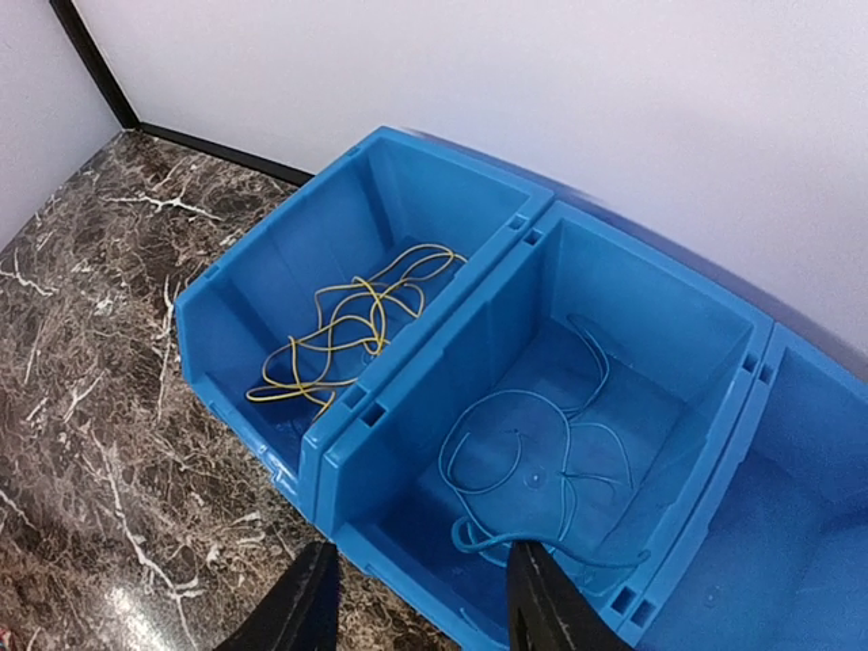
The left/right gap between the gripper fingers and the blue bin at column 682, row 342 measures 16.4 centimetres to the right.
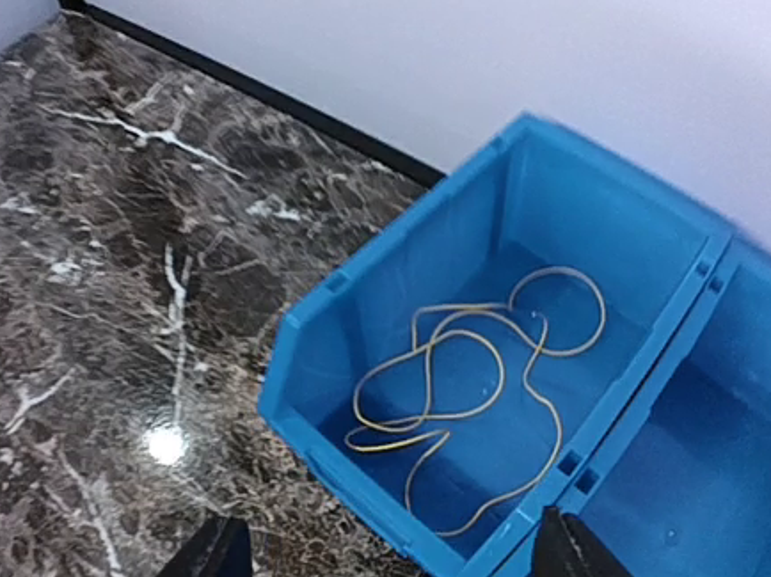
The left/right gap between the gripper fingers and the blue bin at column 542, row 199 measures 10.0 centimetres to the right.
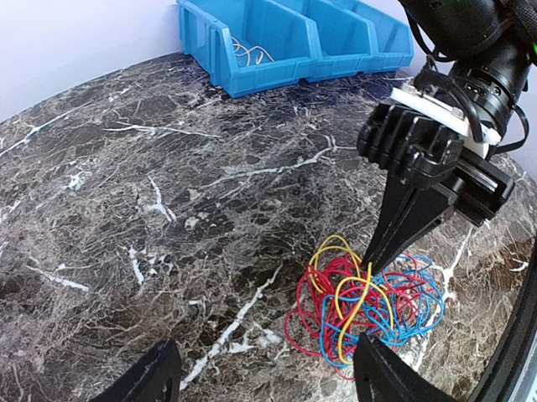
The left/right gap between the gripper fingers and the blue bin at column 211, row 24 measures 7.4 centimetres to the left.
